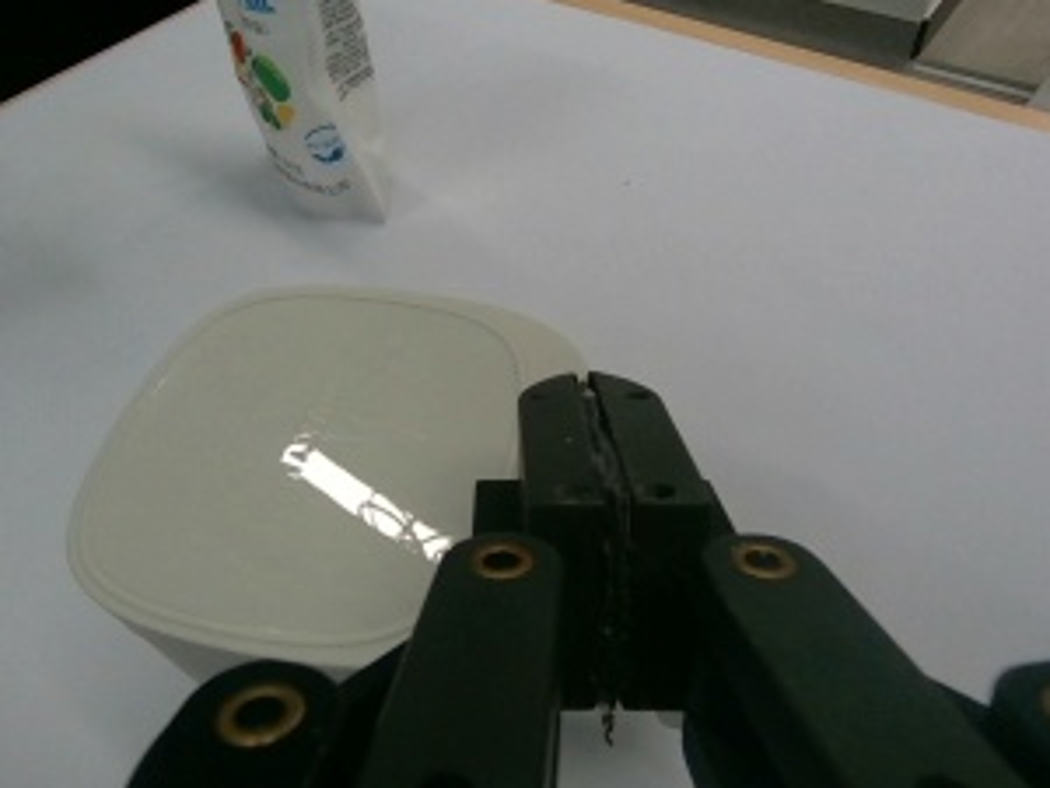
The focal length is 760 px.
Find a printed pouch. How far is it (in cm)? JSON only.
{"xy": [292, 19], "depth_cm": 27.8}
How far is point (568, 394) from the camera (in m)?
0.117
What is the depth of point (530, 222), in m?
0.339
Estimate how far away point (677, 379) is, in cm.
27.7
